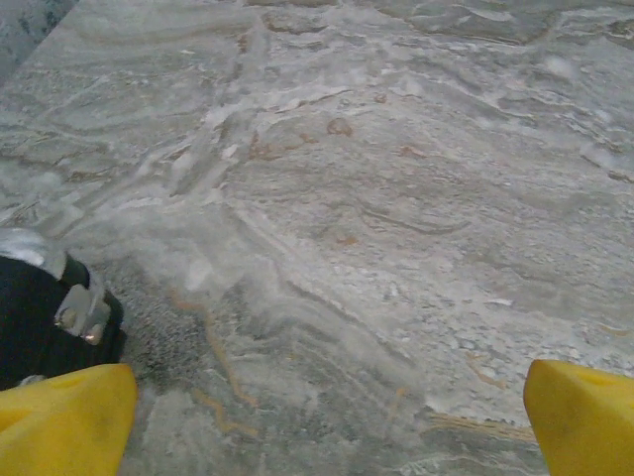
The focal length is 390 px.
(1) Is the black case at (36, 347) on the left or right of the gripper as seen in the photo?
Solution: Left.
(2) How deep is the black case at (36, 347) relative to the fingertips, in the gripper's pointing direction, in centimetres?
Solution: 1.0 cm.
